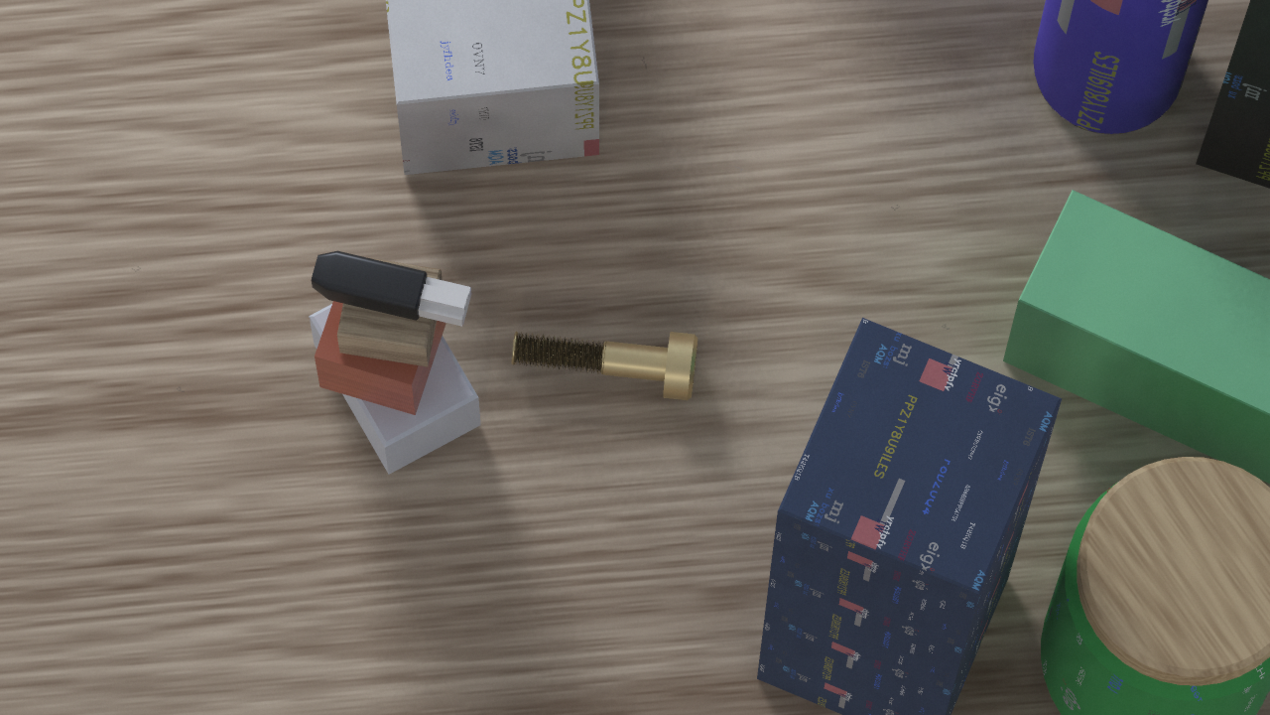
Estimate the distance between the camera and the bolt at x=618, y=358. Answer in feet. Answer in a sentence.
The bolt at x=618, y=358 lies at roughly 5.5 ft from the camera.
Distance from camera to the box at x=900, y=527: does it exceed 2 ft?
yes
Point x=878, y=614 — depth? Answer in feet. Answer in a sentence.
Looking through the camera, point x=878, y=614 is about 5.0 ft away.
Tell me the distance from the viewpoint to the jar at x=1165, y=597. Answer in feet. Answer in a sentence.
The jar at x=1165, y=597 sits 5.1 ft from the camera.
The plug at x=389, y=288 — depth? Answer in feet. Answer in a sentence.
The z-distance from the camera to the plug at x=389, y=288 is 5.2 ft.
